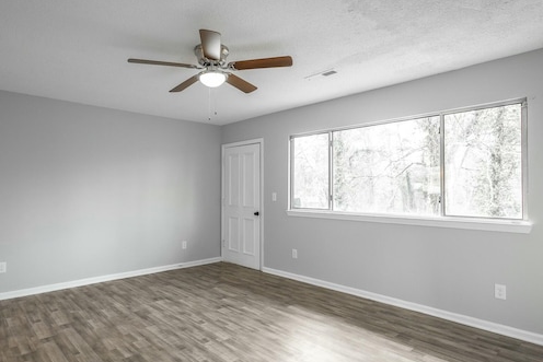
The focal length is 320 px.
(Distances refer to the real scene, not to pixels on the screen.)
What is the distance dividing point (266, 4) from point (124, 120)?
343 centimetres

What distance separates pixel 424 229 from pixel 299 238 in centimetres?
172

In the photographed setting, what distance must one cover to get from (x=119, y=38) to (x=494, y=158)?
352 cm

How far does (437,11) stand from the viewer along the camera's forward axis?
227 centimetres

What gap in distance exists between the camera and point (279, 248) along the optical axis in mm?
4954

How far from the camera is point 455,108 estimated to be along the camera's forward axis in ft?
11.0

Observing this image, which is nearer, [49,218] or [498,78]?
[498,78]

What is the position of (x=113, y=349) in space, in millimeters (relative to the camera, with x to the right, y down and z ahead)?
(-1295, 1376, 2484)

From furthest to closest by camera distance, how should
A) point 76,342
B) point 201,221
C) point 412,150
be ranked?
point 201,221 > point 412,150 > point 76,342

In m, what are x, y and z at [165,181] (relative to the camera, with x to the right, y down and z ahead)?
(-1.78, 0.00, 5.18)

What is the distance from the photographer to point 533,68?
2963 mm

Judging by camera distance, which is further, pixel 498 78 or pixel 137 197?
pixel 137 197

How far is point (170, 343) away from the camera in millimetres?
2612

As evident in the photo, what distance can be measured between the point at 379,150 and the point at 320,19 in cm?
212

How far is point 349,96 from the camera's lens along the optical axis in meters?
4.19

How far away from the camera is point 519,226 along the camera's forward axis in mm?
2962

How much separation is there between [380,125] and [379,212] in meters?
1.06

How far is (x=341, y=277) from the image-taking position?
165 inches

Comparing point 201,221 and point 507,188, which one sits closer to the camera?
point 507,188

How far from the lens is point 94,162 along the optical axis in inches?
172

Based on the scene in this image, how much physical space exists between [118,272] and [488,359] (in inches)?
173

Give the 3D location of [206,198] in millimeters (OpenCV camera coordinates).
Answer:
(-1209, 321, 5736)

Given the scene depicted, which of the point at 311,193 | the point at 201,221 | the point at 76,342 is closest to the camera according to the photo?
the point at 76,342
